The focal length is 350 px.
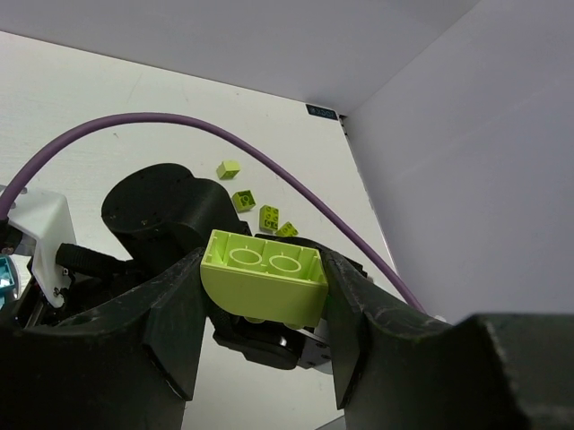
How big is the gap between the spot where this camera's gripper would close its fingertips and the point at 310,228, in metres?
0.601

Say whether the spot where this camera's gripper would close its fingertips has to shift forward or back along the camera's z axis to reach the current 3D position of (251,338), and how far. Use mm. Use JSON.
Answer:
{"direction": "forward", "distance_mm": 70}

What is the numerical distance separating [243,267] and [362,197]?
801 mm

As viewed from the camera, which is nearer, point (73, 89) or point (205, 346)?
point (205, 346)

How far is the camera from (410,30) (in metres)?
0.770

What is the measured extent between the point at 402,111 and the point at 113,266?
2.729 ft

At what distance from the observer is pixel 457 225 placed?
785mm

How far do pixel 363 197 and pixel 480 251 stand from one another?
290 mm

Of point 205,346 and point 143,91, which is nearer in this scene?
point 205,346

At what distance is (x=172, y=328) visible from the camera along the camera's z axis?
88 millimetres

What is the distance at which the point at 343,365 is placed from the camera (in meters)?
0.090

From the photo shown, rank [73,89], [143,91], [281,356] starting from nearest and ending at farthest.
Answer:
[281,356]
[73,89]
[143,91]

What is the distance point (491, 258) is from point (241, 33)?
2.225ft

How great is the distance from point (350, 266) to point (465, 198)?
75.9 cm

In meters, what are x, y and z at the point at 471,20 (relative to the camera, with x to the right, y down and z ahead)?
(0.414, -0.430, 0.754)

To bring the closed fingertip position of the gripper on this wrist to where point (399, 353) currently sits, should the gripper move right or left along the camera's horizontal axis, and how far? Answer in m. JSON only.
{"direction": "right", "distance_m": 0.021}

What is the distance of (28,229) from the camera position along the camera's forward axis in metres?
0.206

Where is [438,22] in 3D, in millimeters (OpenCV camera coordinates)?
(349, -434, 771)

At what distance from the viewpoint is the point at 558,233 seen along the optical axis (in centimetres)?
64.0

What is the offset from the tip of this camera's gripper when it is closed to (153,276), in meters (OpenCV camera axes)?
(-0.076, 0.021, 0.077)

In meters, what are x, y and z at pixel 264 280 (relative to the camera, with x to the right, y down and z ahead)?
(-0.006, 0.022, 0.125)

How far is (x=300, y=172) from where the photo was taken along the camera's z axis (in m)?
0.800

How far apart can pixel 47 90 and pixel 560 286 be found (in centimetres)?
94.3

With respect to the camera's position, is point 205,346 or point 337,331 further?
point 205,346

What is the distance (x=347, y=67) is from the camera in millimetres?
835

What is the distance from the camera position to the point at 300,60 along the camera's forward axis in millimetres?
775

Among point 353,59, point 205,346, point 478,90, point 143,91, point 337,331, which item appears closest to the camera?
point 337,331
